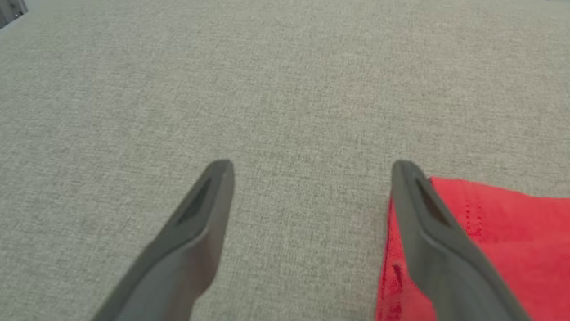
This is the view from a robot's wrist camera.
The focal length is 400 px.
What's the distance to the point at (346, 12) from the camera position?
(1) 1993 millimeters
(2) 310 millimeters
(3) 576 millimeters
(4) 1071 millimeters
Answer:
2
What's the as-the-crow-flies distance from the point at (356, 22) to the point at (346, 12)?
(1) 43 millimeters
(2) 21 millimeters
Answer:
2
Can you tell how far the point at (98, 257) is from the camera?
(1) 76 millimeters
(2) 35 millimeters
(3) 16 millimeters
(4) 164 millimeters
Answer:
4
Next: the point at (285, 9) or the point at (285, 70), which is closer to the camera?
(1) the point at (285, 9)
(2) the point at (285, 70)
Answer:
2
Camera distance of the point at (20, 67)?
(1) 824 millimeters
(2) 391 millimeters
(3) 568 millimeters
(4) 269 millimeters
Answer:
4
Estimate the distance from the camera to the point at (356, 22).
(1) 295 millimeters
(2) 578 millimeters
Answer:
1
